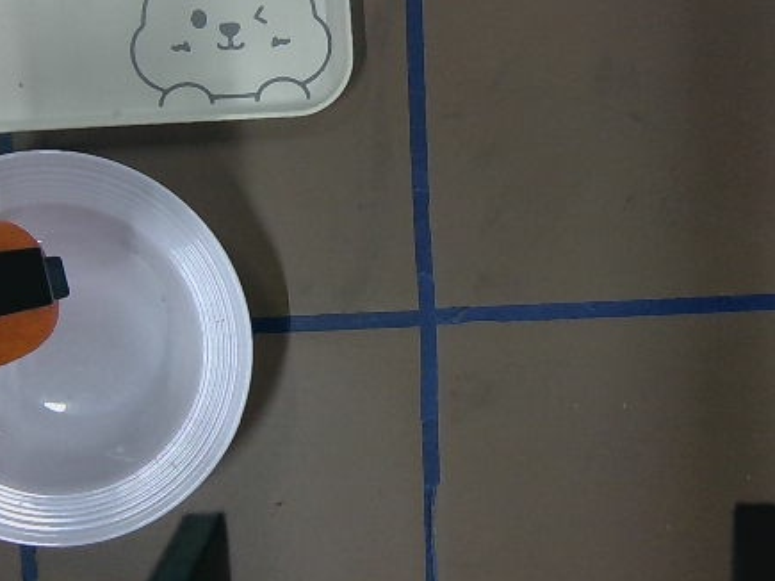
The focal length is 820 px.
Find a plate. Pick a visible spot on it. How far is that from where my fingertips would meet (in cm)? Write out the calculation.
Where the fingertips would meet: pixel (476, 532), depth ≈ 16.0 cm
Plate: pixel (66, 446), depth ≈ 48.2 cm
Ahead = object depth - fingertip depth = 48.2 - 16.0 = 32.2 cm
Right of the fingertips ≈ -21.8 cm
Down from the fingertips ≈ 7.1 cm
Distance = sqrt(ahead^2 + right^2 + down^2) = sqrt(32.2^2 + (-21.8)^2 + 7.1^2) = 39.5 cm
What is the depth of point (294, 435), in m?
0.497
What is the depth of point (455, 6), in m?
0.484
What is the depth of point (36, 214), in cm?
46.4
